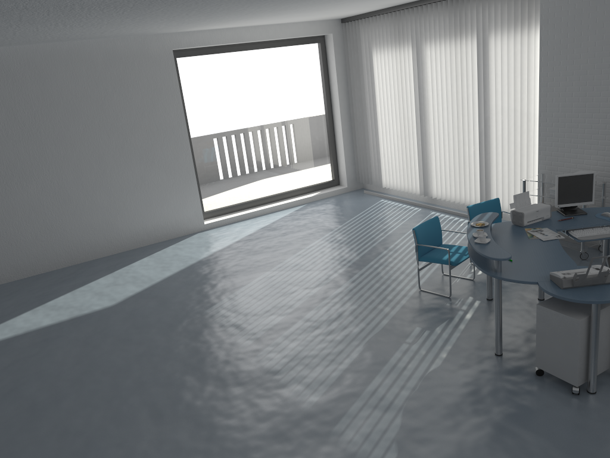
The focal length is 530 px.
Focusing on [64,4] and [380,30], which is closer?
[64,4]

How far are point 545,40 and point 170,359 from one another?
5.53 m

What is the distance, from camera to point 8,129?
24.0 ft

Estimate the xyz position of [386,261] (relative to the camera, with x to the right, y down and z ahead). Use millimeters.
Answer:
(1043, 413, 6727)

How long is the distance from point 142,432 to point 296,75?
7.29 meters

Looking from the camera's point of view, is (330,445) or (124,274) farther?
(124,274)

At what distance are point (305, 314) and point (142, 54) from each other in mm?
4960

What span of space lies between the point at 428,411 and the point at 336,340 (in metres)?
1.32

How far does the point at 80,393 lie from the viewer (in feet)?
15.2

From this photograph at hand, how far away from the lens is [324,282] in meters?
6.33

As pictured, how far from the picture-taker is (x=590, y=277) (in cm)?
375

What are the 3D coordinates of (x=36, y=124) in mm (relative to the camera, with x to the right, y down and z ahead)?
(-3801, -1481, 7483)

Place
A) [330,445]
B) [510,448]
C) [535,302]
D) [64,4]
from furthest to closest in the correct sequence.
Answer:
[535,302] > [64,4] > [330,445] > [510,448]

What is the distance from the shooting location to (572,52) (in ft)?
19.7

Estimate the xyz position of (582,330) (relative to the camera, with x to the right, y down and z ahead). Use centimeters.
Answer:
(194, 70, 369)

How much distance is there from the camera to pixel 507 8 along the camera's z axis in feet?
21.7

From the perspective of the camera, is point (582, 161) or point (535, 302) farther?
point (582, 161)

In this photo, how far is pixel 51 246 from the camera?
7.90 metres

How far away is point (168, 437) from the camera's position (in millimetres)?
3926

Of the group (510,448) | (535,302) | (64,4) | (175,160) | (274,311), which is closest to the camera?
(510,448)

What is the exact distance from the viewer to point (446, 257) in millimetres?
5539

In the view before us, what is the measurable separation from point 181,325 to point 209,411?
1.65 metres

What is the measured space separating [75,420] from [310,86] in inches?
288
